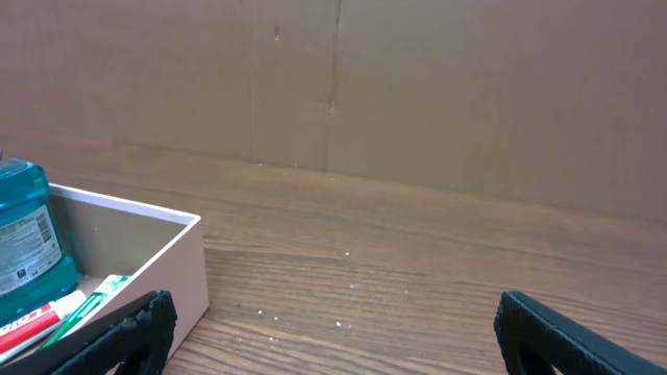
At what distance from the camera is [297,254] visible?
1.351 ft

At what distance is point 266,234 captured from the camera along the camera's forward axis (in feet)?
1.45

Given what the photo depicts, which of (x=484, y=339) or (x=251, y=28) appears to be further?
(x=251, y=28)

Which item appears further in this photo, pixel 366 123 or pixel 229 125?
pixel 229 125

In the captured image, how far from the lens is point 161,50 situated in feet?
1.94

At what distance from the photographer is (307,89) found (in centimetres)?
57.9

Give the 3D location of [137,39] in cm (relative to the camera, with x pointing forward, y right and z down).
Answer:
(59.0, -34.1, -25.9)

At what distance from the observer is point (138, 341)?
3.13 inches

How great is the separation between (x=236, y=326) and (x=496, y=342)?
245mm

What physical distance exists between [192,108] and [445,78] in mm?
451

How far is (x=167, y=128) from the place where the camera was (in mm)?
657

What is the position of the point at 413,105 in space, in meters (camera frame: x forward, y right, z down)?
(0.561, 0.137, -0.133)

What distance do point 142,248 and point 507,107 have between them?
54.0 cm

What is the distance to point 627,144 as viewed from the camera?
52.8 cm

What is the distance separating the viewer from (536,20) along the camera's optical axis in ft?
1.57

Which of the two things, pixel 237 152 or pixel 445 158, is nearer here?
pixel 445 158

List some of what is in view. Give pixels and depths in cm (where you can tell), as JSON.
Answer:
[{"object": "box", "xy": [137, 259]}, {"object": "brown cardboard wall", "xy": [418, 94], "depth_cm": 55.1}]

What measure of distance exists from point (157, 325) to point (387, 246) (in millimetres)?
377
